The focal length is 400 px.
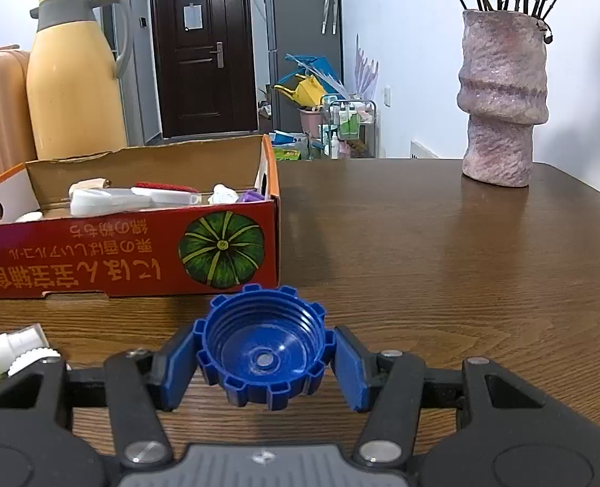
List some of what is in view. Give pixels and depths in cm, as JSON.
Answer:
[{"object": "blue ribbed cap", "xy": [264, 349], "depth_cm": 14.0}]

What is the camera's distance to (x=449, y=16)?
1005 mm

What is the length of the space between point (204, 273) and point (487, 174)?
0.417 meters

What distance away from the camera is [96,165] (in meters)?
0.443

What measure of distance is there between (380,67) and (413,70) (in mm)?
475

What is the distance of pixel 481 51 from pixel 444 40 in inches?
30.71

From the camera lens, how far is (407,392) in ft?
0.261

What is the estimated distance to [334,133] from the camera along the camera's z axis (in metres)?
2.003

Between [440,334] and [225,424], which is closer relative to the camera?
[225,424]

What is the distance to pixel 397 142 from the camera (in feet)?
5.523

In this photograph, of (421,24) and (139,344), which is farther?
(421,24)

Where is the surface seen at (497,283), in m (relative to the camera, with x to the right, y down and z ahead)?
(0.158, 0.032, 0.291)

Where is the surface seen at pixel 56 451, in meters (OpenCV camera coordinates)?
(-0.037, 0.033, 0.048)

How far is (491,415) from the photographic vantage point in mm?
64

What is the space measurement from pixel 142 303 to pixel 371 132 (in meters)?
1.875

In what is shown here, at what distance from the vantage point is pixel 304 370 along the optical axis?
0.399 ft

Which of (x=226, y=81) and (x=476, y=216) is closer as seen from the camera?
(x=476, y=216)

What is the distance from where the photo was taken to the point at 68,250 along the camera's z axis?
0.828 feet
